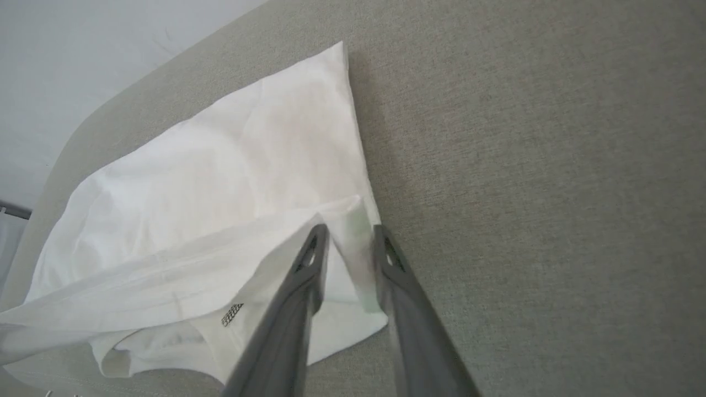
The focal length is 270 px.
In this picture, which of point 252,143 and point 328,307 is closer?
point 328,307

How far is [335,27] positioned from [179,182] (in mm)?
183

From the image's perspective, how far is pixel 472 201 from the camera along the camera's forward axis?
0.14 metres

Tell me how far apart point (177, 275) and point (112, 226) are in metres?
0.10

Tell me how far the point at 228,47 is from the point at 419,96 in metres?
0.26

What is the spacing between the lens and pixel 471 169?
147 millimetres

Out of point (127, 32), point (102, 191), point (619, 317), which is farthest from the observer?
point (127, 32)

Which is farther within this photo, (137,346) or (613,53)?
(137,346)

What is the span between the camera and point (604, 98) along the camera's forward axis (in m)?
0.13

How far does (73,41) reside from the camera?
0.55 metres

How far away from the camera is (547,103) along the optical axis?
0.14 meters

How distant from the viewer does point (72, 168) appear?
1.254 ft

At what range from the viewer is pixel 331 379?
14.9cm

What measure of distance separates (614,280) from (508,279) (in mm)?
42

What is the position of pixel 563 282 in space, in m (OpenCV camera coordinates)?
(0.096, 0.039, 0.119)

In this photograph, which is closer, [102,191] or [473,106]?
[473,106]

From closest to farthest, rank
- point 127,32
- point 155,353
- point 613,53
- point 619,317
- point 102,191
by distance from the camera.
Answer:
point 619,317 → point 613,53 → point 155,353 → point 102,191 → point 127,32

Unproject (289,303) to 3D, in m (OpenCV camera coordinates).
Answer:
(-0.015, 0.027, 0.069)

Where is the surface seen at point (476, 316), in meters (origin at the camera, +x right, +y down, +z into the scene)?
(0.060, 0.057, 0.128)

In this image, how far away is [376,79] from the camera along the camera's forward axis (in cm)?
19.1

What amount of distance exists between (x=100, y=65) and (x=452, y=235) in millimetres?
852

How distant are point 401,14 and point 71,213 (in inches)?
13.99

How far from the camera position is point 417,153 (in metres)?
0.16
